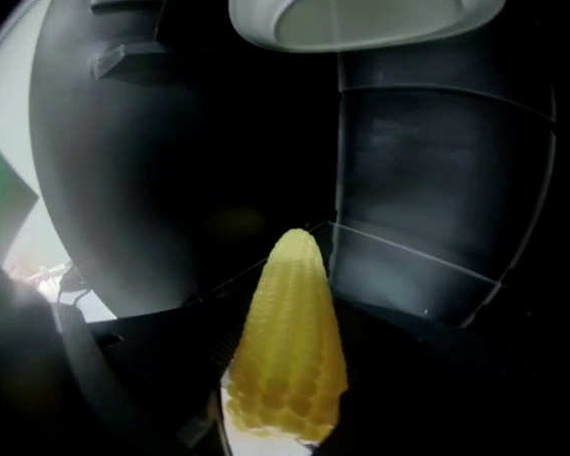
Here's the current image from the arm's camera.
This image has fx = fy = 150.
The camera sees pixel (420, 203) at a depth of 16.6 cm.
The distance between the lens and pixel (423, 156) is 14.6 cm.
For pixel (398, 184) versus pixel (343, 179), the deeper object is pixel (343, 179).
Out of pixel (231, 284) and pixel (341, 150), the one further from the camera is pixel (341, 150).
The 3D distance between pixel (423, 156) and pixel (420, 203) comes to 6.4 cm.
